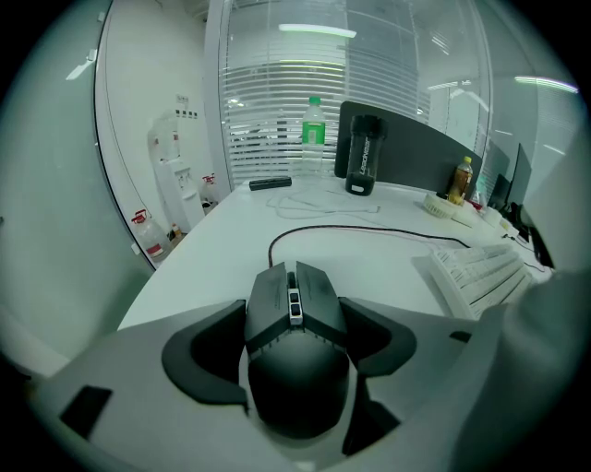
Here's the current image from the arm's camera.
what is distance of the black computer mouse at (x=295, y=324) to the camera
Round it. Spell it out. three inches
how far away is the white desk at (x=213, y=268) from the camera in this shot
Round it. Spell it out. six inches
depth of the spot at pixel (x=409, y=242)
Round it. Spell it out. seven inches
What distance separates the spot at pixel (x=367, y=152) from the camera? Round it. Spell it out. eleven inches
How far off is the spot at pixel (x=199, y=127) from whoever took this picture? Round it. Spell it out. sixty inches
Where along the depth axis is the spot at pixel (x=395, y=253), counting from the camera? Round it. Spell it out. six inches
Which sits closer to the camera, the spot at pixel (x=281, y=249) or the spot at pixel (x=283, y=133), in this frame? the spot at pixel (x=281, y=249)
